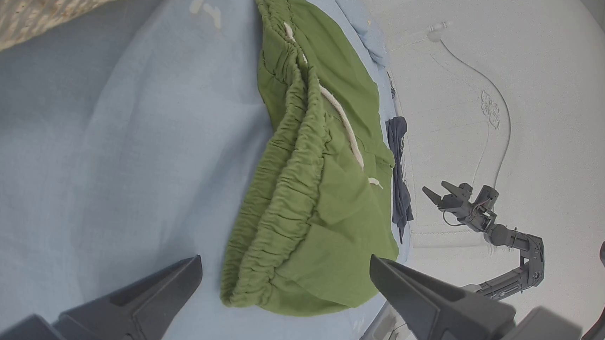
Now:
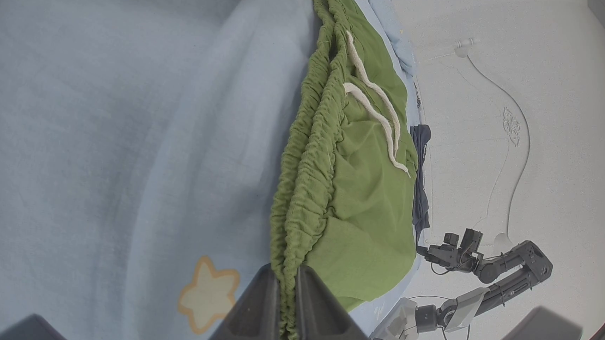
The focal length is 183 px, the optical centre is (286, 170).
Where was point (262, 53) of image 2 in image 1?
[158, 122]
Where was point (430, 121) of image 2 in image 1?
[406, 110]
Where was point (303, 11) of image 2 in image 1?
[225, 33]
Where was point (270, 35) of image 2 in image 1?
[169, 90]
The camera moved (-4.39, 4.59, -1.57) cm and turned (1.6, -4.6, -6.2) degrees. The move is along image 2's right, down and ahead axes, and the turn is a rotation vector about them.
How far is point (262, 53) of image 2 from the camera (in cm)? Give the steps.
Match in image 1: (158, 122)
Lens distortion: too large to triangulate
Estimated depth ~ 10.6 cm
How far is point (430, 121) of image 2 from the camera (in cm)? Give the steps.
Match in image 1: (406, 110)
Lens distortion: too large to triangulate
Estimated depth ~ 91.4 cm
